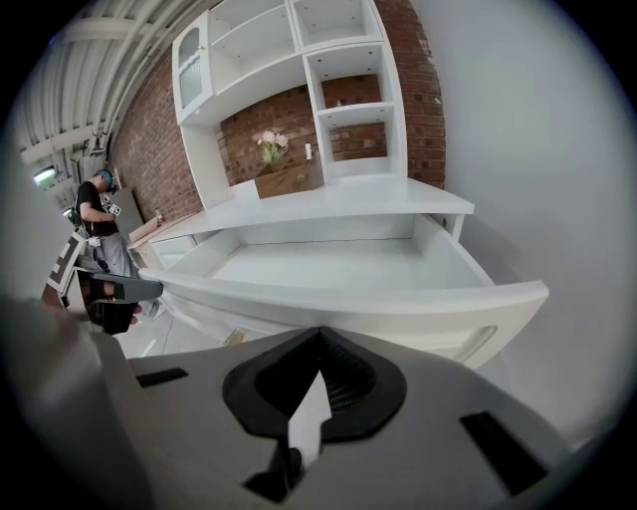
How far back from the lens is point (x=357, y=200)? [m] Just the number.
0.244
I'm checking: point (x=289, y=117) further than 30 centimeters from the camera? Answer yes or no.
Yes.
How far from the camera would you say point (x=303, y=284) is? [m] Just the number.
0.264
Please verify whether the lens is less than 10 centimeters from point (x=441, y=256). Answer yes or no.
No.
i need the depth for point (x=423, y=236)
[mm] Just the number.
273
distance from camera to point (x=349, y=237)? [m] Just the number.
0.383
